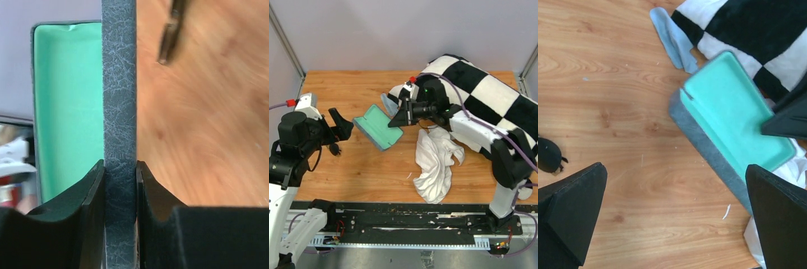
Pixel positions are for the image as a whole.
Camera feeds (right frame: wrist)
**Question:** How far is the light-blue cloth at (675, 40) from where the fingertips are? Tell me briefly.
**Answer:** roughly 39.9cm

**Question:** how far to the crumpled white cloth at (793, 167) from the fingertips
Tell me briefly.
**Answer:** Looks like 42.7cm.

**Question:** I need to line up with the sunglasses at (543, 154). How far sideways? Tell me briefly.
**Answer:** 19.5cm to the left, approximately.

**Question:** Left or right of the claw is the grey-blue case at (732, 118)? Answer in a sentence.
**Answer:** The answer is right.

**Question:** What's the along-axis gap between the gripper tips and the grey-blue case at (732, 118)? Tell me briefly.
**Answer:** Approx. 11.9cm.

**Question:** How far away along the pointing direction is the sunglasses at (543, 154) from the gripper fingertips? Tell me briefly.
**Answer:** Looks like 11.8cm.

